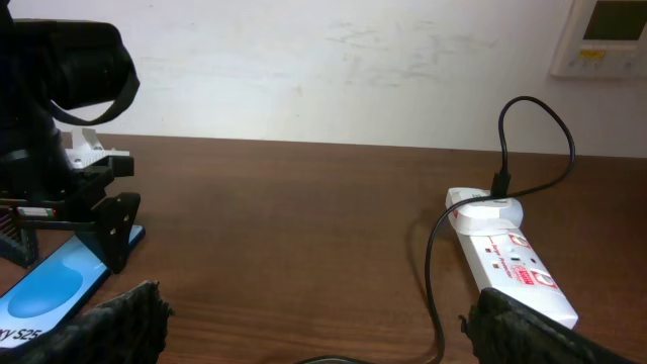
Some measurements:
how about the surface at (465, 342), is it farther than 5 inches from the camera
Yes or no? yes
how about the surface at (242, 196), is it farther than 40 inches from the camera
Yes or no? no
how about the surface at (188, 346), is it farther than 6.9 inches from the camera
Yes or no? yes
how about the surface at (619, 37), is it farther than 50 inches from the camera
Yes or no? no
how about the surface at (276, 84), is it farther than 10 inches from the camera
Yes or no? yes
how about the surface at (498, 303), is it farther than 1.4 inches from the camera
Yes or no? yes
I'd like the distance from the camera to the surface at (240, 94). 23.7 inches
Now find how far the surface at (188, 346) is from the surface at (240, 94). 17.7 inches
